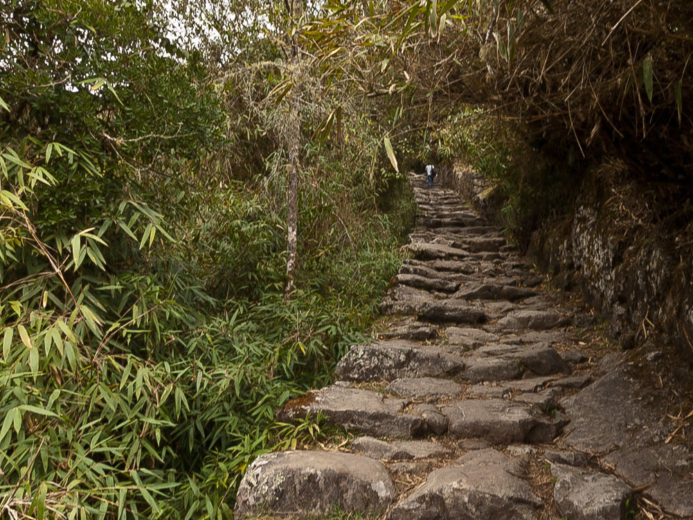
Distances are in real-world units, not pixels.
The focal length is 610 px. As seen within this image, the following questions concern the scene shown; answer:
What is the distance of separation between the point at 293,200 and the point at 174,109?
185 cm

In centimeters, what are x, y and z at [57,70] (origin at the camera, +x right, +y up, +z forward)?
(-139, 91, 297)

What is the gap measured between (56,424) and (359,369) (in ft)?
5.73

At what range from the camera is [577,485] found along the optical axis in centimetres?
240

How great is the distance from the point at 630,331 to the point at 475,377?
97 cm

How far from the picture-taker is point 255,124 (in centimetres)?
546

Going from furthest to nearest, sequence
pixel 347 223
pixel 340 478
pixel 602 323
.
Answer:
pixel 347 223 → pixel 602 323 → pixel 340 478

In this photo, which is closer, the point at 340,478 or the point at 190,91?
the point at 340,478

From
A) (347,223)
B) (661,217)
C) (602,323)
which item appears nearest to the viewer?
(661,217)

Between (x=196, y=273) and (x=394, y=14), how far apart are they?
246 cm

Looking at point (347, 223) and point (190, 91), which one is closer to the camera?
point (190, 91)

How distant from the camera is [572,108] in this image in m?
2.69

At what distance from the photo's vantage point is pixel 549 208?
5946mm

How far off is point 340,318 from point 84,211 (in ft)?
6.49

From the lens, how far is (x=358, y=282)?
212 inches

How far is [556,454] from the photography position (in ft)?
9.06

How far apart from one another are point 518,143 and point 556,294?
133cm

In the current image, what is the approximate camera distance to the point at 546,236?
5967 mm

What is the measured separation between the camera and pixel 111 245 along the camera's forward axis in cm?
308

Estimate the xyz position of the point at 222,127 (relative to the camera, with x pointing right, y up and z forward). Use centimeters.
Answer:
(-73, 78, 364)

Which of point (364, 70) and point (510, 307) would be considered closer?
point (364, 70)

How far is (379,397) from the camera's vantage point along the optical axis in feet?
11.0

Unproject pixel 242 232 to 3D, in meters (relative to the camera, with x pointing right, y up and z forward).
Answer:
(-0.83, 0.22, 4.93)
